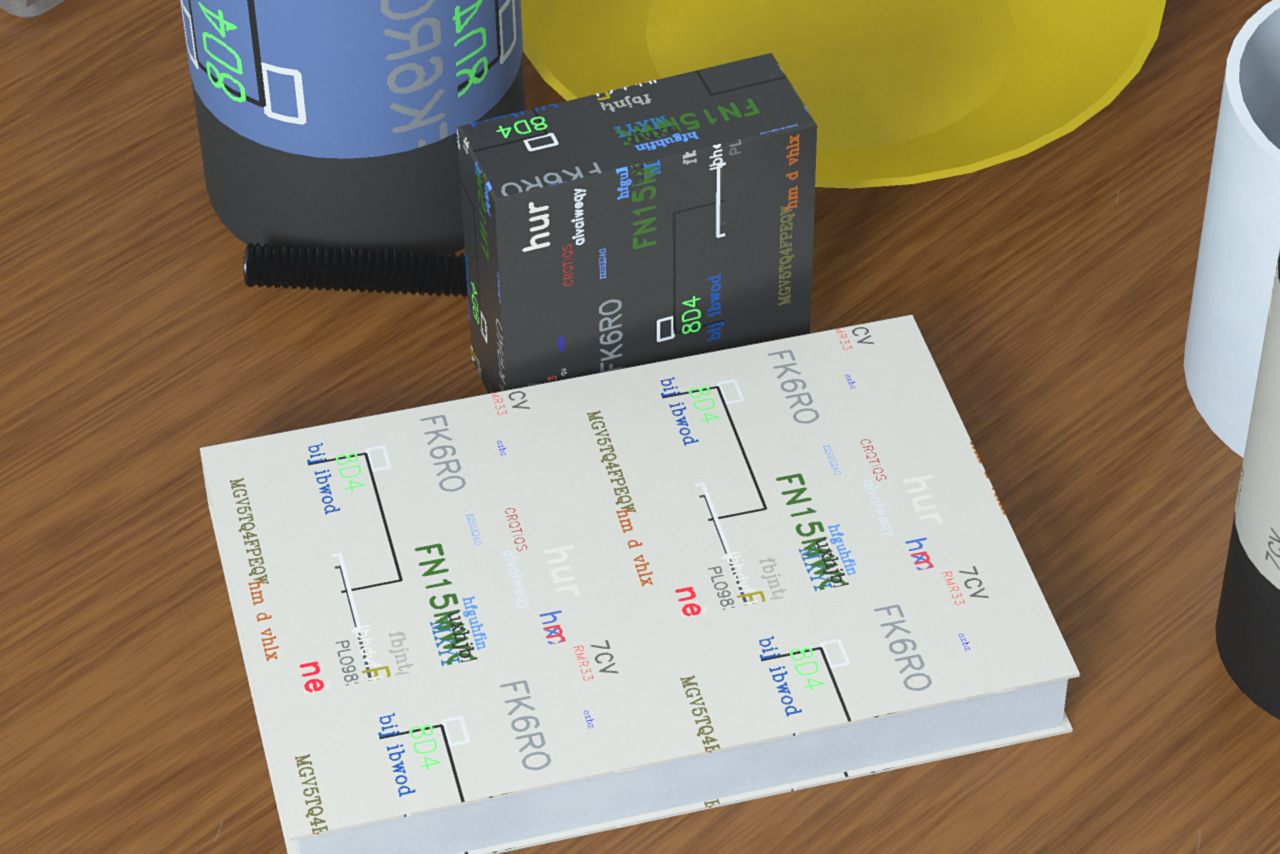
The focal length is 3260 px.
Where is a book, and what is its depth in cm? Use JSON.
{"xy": [627, 597], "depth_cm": 74.9}
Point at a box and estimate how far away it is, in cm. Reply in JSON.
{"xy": [639, 225], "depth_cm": 78.1}
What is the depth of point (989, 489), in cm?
77.2
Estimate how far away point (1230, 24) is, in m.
0.930
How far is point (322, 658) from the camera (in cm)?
73.7
